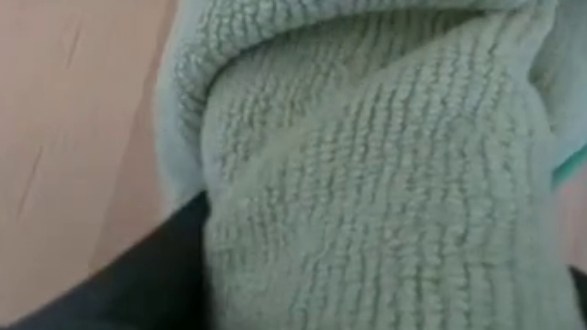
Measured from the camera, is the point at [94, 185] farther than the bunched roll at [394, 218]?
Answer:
yep
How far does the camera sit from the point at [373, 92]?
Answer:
Looks like 8.0 centimeters.
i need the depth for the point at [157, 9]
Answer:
Its depth is about 11.4 centimeters.
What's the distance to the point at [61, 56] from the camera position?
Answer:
It's roughly 11.2 centimeters from the lens.
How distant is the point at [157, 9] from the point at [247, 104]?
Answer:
approx 4.1 centimeters
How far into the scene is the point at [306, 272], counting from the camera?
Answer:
It's about 7.2 centimeters away.
